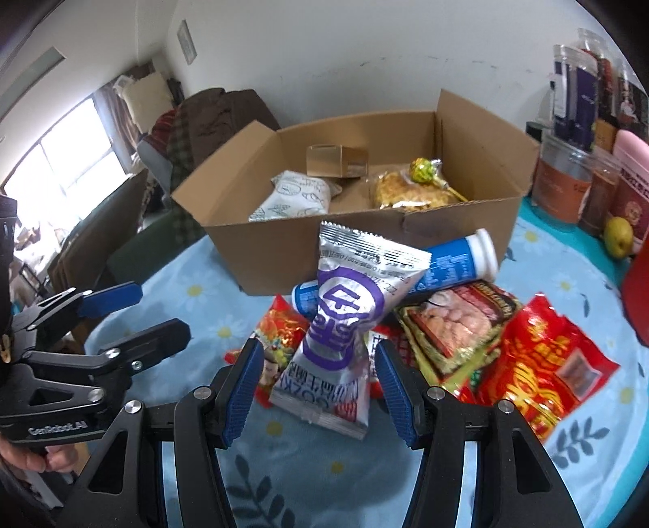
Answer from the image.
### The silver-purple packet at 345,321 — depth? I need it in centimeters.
That's 11.6 centimeters.

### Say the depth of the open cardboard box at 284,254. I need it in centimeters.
Around 17.6 centimeters.

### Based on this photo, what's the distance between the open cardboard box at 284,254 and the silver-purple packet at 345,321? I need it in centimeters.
That's roughly 8.0 centimeters.

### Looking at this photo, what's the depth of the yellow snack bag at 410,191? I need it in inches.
That's 9.0 inches.

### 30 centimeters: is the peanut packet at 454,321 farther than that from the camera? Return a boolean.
false

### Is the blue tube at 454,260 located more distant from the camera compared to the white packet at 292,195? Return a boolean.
false

